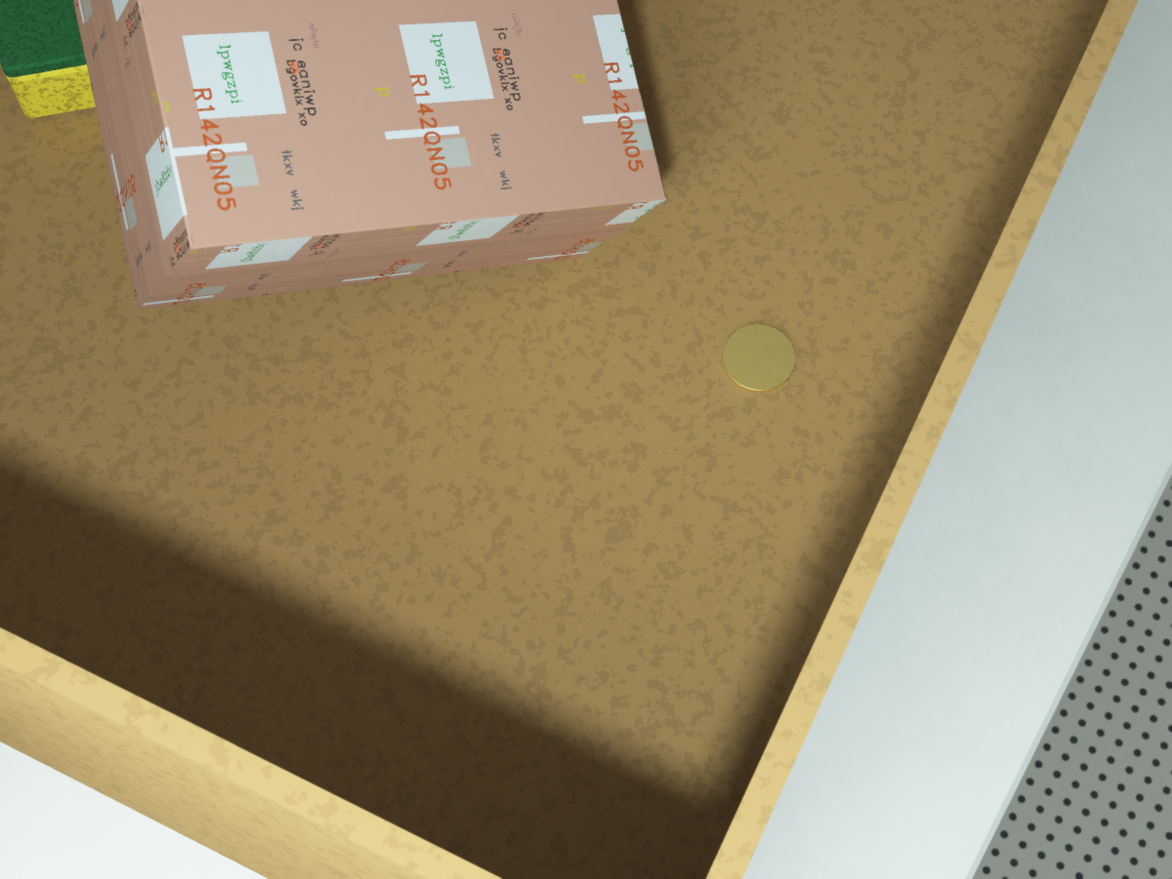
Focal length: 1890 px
Tell me how far it is between the point at column 437, row 62 and the coin seen at column 758, row 357. Somewhere around 14.9 cm.
Please tell me the depth of the coin seen at column 758, row 357 as seen from the camera. That's 63.1 cm.
Nearer to camera: the point at column 255, row 772, or the point at column 530, row 131? The nearer one is the point at column 255, row 772.
How far is the point at column 130, row 757 from where the picture was taken? Around 45.8 cm.
Quick one: depth of the point at column 238, row 842? About 51.4 cm.
camera distance: the point at column 586, row 122 less than the point at column 1065, row 806? Answer yes or no. Yes
Distance from the point at column 1065, row 806 to the point at column 255, row 772? Roughly 111.0 cm in a straight line.
